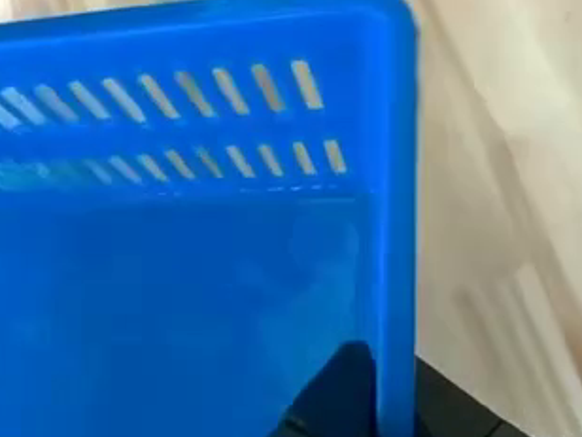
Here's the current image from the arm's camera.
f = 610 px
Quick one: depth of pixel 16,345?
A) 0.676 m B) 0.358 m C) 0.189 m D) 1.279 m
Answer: C)
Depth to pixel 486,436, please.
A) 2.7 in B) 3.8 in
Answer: A)
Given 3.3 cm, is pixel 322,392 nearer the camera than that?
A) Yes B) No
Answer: B)
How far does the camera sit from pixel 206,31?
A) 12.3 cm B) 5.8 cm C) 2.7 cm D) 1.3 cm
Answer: A)
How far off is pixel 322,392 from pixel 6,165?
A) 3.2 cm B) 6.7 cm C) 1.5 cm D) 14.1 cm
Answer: D)
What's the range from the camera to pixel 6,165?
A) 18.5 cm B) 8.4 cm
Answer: A)
